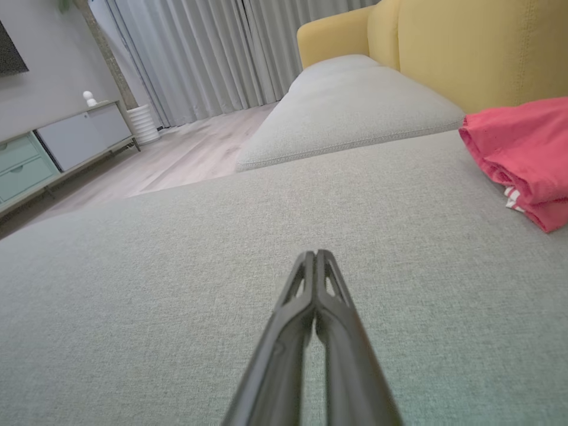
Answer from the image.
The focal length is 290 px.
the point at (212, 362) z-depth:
185 mm.
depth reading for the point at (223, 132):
2813 mm.
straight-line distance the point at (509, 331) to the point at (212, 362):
179 mm.
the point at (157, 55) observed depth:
3596 mm.
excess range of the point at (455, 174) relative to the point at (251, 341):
103 mm.
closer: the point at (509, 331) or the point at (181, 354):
The point at (509, 331).
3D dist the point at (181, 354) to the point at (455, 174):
298 mm.
